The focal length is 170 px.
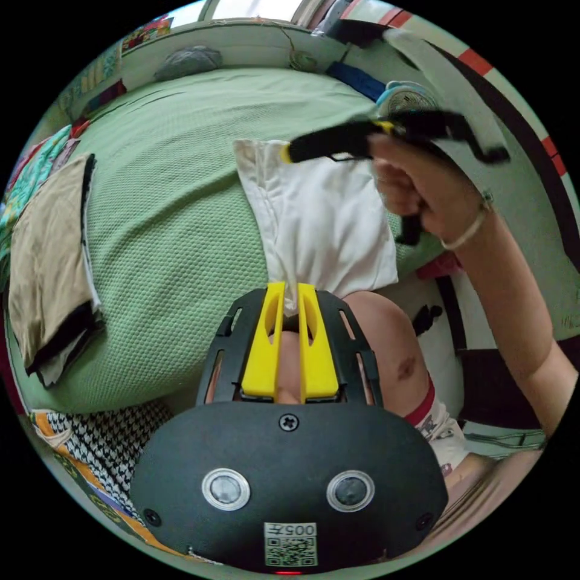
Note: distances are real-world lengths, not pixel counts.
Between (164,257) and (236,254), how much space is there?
104mm

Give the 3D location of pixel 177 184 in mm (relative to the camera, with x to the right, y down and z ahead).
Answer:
(-184, -175, 197)

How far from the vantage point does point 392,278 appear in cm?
27.1

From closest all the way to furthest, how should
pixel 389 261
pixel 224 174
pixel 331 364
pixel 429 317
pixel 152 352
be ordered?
1. pixel 331 364
2. pixel 152 352
3. pixel 224 174
4. pixel 389 261
5. pixel 429 317

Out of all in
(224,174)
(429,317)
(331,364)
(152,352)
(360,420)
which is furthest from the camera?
(429,317)

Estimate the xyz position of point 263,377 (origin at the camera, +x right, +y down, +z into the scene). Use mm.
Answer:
(-13, 35, 66)

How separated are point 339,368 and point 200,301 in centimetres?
19.6

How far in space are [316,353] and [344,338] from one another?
1.7 centimetres

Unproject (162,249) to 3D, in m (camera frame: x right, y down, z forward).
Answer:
(-0.182, -0.063, 0.188)

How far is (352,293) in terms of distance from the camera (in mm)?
253

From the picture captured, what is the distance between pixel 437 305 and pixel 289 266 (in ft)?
4.542

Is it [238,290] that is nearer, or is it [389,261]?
[238,290]

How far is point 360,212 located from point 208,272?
0.903 feet

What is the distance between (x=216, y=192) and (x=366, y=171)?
0.321 meters

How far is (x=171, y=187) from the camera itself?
0.193 metres

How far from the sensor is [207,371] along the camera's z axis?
0.218ft

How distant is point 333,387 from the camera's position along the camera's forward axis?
0.209 feet

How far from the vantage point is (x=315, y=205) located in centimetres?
25.7

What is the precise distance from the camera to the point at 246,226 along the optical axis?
0.224 meters

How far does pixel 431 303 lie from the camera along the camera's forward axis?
1.008m

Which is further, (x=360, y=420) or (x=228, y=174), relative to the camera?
(x=228, y=174)

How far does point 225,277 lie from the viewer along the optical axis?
0.694ft
